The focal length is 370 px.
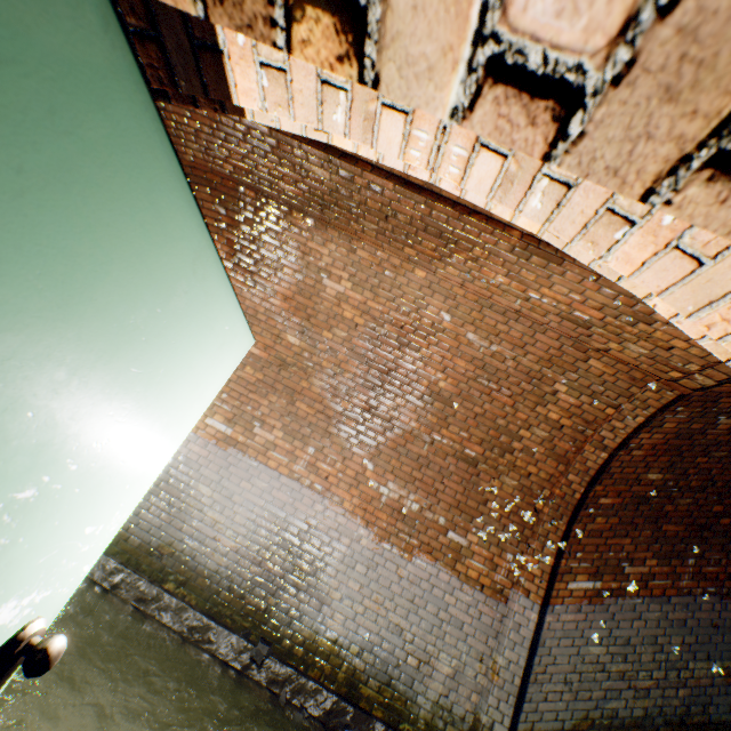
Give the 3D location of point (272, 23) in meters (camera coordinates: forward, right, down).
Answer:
(0.41, -0.11, -0.39)

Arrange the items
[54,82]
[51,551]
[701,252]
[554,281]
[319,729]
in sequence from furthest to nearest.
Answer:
[319,729]
[554,281]
[51,551]
[701,252]
[54,82]

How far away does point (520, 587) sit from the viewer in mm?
4250

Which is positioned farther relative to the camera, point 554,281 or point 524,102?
point 554,281

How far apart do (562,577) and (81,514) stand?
528 centimetres

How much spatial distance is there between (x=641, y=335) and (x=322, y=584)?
4220 mm

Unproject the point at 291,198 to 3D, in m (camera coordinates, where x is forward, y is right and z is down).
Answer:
(3.89, -0.78, -1.78)

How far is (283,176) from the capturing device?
12.1 feet

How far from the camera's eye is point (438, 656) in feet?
13.5

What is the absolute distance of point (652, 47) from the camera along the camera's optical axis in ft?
0.97

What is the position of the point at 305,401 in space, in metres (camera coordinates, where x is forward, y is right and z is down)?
(4.95, -0.81, 0.49)

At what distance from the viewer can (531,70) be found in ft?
1.13

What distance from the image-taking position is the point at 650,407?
3936 mm

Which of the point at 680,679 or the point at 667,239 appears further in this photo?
the point at 680,679

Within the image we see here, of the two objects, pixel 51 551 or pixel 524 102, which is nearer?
pixel 524 102

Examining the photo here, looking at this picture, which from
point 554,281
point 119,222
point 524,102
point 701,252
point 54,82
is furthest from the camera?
point 554,281

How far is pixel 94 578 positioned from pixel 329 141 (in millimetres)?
5081

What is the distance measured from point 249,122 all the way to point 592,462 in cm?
517

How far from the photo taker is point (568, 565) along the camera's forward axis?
456 cm

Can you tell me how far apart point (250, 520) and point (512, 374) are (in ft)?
11.9

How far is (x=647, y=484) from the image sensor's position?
15.5 feet

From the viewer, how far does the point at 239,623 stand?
4.06 meters

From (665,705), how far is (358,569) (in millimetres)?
3764
